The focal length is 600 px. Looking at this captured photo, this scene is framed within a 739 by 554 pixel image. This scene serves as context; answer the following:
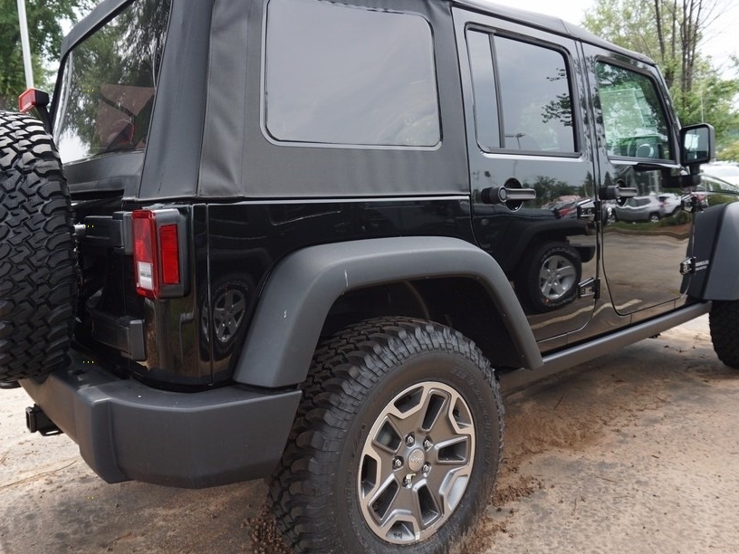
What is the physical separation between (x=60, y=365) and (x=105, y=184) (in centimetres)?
62

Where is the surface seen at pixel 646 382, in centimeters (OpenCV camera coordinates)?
(180, 68, 393)

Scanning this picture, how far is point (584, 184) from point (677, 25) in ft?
37.5

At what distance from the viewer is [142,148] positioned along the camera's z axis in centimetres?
190

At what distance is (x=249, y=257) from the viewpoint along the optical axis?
172 cm

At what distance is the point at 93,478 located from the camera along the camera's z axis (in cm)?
279

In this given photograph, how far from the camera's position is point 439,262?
2.00 meters

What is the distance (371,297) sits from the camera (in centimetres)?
218

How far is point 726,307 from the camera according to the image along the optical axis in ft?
12.7

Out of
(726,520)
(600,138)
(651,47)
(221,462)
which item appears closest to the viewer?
(221,462)

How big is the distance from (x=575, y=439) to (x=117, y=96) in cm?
266

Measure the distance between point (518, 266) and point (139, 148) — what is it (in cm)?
152

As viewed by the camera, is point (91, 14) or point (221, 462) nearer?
point (221, 462)

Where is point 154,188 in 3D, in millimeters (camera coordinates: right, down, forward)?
(-619, -255, 1709)

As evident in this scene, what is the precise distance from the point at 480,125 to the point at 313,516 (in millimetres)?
1562

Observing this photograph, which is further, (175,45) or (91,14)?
(91,14)

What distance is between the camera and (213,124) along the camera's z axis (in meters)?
1.69

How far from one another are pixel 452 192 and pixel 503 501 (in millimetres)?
1301

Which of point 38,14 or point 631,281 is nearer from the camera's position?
point 631,281

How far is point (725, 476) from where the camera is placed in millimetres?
2665

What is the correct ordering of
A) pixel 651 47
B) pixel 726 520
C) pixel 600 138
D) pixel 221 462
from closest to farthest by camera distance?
pixel 221 462 < pixel 726 520 < pixel 600 138 < pixel 651 47

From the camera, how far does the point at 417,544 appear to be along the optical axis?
201 centimetres

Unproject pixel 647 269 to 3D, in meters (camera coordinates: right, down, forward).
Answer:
(1.50, -0.04, 3.24)
